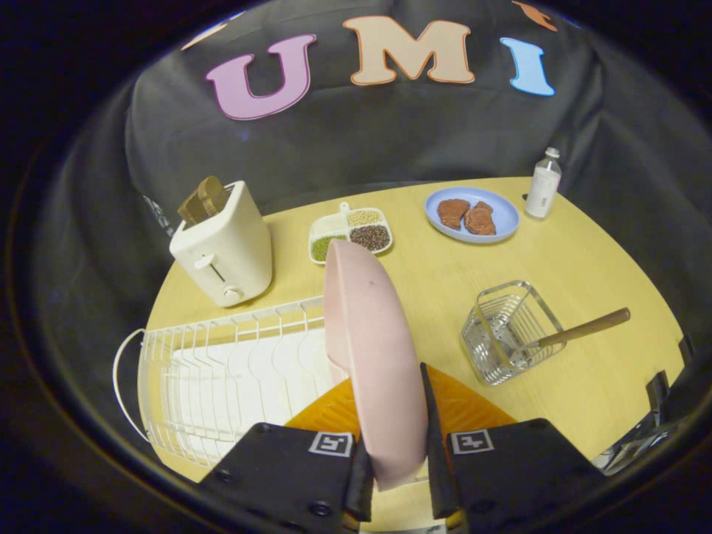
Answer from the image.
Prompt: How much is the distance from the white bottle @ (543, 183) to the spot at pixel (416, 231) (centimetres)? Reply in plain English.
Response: A straight line from the white bottle @ (543, 183) to the spot at pixel (416, 231) would be 32.8 centimeters long.

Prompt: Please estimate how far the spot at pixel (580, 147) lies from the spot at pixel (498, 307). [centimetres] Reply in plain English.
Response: A straight line from the spot at pixel (580, 147) to the spot at pixel (498, 307) would be 101.4 centimeters long.

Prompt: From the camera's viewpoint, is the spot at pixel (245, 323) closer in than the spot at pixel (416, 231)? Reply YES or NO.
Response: YES

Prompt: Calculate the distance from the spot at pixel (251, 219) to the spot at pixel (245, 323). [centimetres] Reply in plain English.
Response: The direct distance between the spot at pixel (251, 219) and the spot at pixel (245, 323) works out to 20.7 centimeters.

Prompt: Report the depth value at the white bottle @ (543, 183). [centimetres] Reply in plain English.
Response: From where the picture was taken, the white bottle @ (543, 183) is about 39.2 centimeters away.

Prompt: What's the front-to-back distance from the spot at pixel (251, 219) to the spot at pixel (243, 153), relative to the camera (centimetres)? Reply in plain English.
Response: Relative to the spot at pixel (251, 219), the spot at pixel (243, 153) is further back by 16.8 centimeters.

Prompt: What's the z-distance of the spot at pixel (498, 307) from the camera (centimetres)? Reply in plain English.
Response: Looking through the camera, the spot at pixel (498, 307) is about 26.2 centimeters away.

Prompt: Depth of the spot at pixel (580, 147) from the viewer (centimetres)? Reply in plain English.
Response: The depth of the spot at pixel (580, 147) is 54.6 centimeters.

